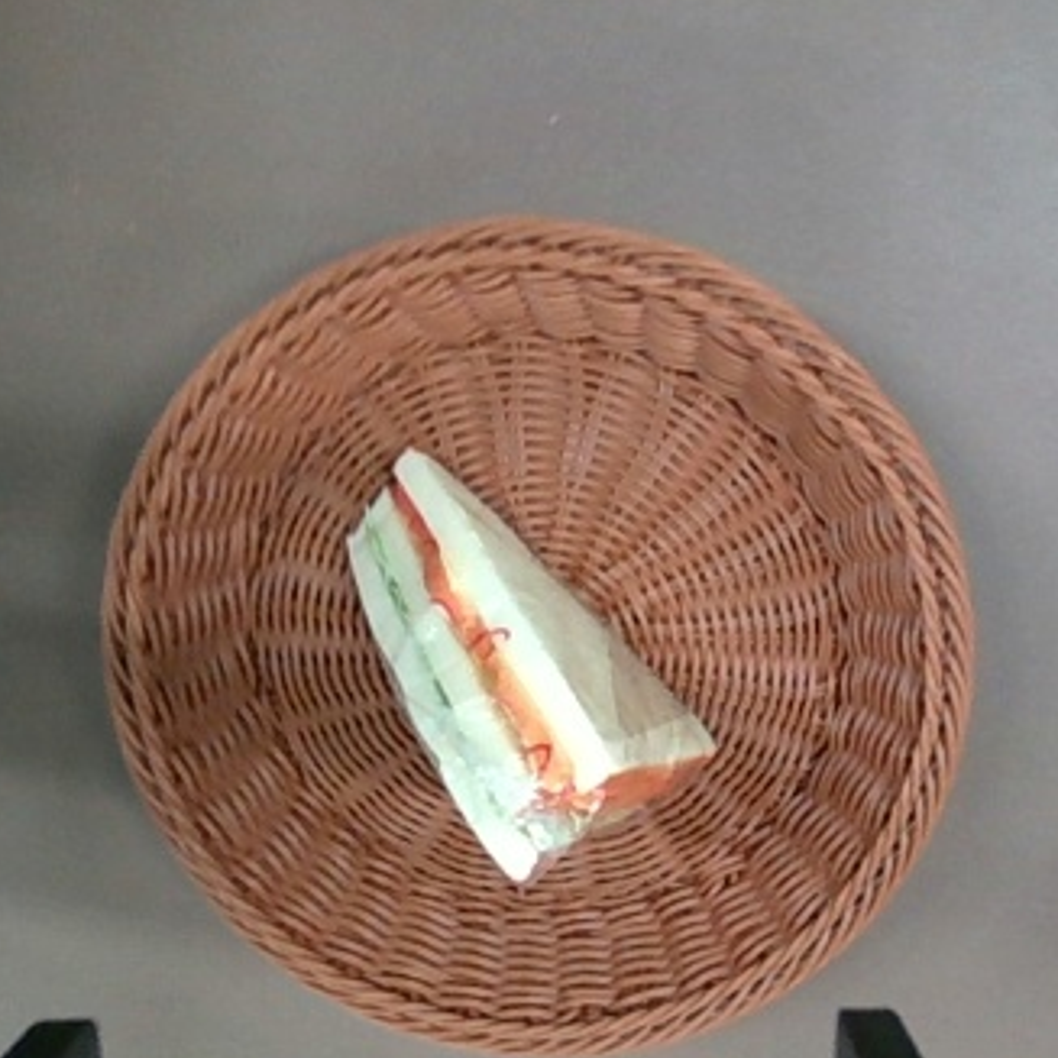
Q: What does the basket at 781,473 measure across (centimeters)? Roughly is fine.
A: Roughly 29 cm.
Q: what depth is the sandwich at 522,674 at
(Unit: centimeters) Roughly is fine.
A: It's 37 cm away.
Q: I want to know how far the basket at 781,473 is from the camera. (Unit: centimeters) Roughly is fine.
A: That's 45 cm.
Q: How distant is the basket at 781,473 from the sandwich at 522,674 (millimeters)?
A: Looks like 131 mm.
